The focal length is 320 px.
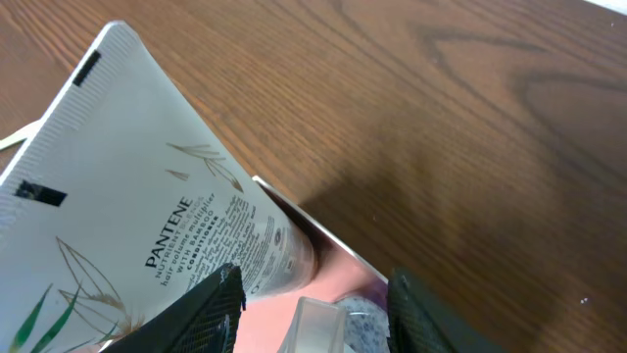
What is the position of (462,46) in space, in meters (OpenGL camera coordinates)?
(0.139, 0.117, -0.288)

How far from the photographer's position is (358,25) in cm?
31.6

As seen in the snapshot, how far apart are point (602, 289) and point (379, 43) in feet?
0.85

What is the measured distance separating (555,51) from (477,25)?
0.07 metres

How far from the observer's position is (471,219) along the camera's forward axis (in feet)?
0.79

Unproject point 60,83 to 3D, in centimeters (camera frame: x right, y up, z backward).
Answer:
(-28.6, 10.4, -36.0)

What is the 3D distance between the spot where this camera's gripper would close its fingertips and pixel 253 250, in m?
0.04

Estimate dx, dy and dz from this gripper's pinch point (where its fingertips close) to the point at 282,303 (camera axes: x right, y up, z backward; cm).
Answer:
(-2.1, -6.3, -14.7)

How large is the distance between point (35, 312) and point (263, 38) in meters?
0.32

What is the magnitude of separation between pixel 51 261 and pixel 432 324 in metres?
0.08

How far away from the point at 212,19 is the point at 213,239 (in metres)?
0.33

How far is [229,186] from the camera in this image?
103 millimetres

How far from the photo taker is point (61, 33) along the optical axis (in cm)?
38.8

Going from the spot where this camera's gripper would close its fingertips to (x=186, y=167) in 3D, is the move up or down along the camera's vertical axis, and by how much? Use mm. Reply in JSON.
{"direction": "up", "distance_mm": 37}

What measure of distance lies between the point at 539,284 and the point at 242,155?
9.87 inches

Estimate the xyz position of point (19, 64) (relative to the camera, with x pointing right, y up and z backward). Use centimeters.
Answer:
(-35.4, 13.4, -38.3)

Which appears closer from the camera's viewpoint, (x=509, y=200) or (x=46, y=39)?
(x=509, y=200)

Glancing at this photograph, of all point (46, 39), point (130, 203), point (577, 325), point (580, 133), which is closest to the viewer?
point (130, 203)

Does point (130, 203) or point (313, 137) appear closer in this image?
point (130, 203)

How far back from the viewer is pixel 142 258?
81 millimetres

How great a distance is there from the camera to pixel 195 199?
89mm

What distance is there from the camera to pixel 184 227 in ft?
0.29

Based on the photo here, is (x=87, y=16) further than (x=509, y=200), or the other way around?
(x=87, y=16)

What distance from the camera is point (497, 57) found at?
0.28 metres

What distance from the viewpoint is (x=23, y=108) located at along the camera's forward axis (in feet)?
1.17

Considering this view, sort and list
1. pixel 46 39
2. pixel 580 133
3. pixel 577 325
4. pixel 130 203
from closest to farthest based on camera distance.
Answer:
pixel 130 203
pixel 577 325
pixel 580 133
pixel 46 39

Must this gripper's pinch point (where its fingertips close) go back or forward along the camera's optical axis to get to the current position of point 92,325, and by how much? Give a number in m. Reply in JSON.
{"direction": "back", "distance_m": 0.019}
